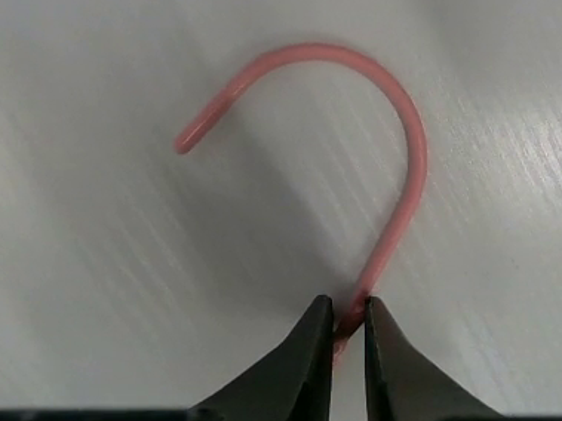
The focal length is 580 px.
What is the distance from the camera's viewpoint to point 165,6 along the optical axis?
0.145 meters

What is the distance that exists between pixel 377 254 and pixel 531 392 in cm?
5.8

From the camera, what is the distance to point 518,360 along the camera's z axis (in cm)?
14.7

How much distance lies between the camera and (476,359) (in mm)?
148

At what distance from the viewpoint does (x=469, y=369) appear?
0.489 feet

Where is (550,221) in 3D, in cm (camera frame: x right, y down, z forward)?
(6.9, 0.3, 14.0)

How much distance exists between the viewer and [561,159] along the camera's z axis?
13.8 centimetres

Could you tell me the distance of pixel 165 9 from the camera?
14.5 centimetres

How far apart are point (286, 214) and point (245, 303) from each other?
0.087 ft

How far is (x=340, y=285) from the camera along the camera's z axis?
0.493 feet

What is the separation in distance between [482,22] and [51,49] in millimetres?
105

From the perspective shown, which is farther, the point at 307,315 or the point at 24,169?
the point at 24,169

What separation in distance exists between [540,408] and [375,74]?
0.100 meters

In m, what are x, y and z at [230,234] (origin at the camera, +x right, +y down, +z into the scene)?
(-0.013, 0.006, 0.152)

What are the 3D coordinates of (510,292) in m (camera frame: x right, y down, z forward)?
(0.060, 0.022, 0.144)

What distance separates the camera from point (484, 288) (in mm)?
145

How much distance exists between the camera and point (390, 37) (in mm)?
139

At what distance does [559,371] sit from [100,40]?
0.478ft

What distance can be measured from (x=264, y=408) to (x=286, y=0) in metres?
0.099
